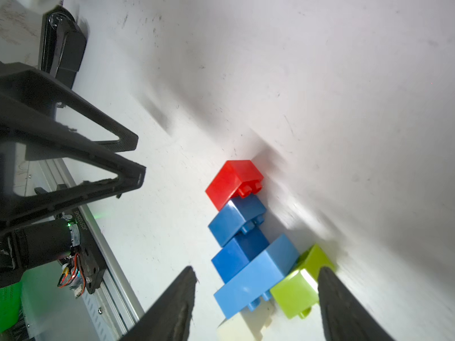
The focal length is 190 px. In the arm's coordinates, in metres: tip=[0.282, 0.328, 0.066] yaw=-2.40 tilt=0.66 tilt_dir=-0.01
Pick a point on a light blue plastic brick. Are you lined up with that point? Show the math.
Light blue plastic brick: at (268, 269)
Going straight down, the gripper lands at: (278, 252)
Offset right in the picture ≈ -0.005 m
Offset up in the picture ≈ -0.010 m
Picture right, in the arm's axes = (cos(yaw), sin(yaw)) = (cos(-2.40), sin(-2.40)) = (-0.737, -0.675)
Picture up, in the arm's axes = (-sin(yaw), cos(yaw)) = (0.675, -0.737)
Move = offset right × picture right + offset up × picture up = -0.005 × (-0.737, -0.675) + (-0.010) × (0.675, -0.737) = (-0.003, 0.011) m
Target = tip + move = (0.282, 0.328) + (-0.003, 0.011) = (0.279, 0.339) m
Distance to move = √((-0.003)² + 0.011²) = 0.011 m
Lined up (within 0.02 m)? 0.011 < 0.02, so yes
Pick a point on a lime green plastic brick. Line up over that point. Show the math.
Lime green plastic brick: at (294, 293)
Going straight down, the gripper lands at: (278, 252)
Offset right in the picture ≈ 0.011 m
Offset up in the picture ≈ -0.020 m
Picture right, in the arm's axes = (cos(yaw), sin(yaw)) = (cos(-2.40), sin(-2.40)) = (-0.737, -0.675)
Picture up, in the arm's axes = (-sin(yaw), cos(yaw)) = (0.675, -0.737)
Move = offset right × picture right + offset up × picture up = 0.011 × (-0.737, -0.675) + (-0.020) × (0.675, -0.737) = (-0.022, 0.007) m
Target = tip + move = (0.282, 0.328) + (-0.022, 0.007) = (0.260, 0.335) m
Distance to move = √((-0.022)² + 0.007²) = 0.023 m
Lined up before the move (within 0.02 m)? 0.023 ≥ 0.02, so no
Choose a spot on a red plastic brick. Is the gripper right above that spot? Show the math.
Red plastic brick: at (237, 180)
Going straight down, the gripper lands at: (278, 252)
Offset right in the picture ≈ -0.027 m
Offset up in the picture ≈ 0.042 m
Picture right, in the arm's axes = (cos(yaw), sin(yaw)) = (cos(-2.40), sin(-2.40)) = (-0.737, -0.675)
Picture up, in the arm's axes = (-sin(yaw), cos(yaw)) = (0.675, -0.737)
Move = offset right × picture right + offset up × picture up = -0.027 × (-0.737, -0.675) + 0.042 × (0.675, -0.737) = (0.048, -0.013) m
Target = tip + move = (0.282, 0.328) + (0.048, -0.013) = (0.330, 0.315) m
Distance to move = √(0.048² + (-0.013)²) = 0.050 m
Lined up (within 0.02 m)? 0.050 ≥ 0.02, so no
